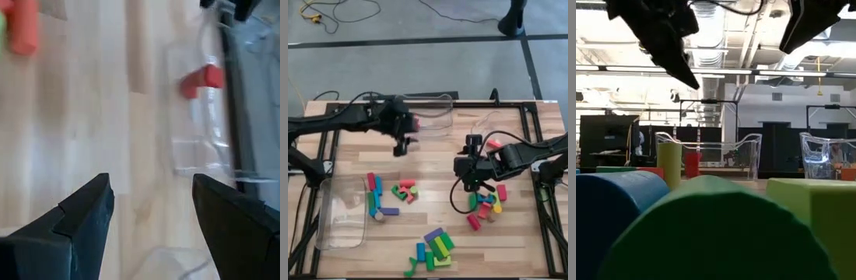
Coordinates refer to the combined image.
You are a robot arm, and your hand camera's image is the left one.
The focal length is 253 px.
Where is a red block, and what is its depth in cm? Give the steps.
Location: (201, 78)
Endpoints: (179, 89), (223, 72)
Span in pixels = √((223 − 179)² + (89 − 72)²) = 47 px
Actual span ≈ 7.4 cm
Depth = focal length × actual span ÷ span in pixels = 253 × 7.4 ÷ 47 = 39.8 cm
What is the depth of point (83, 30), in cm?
35.1
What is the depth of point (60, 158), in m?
0.30
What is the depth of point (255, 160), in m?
0.48
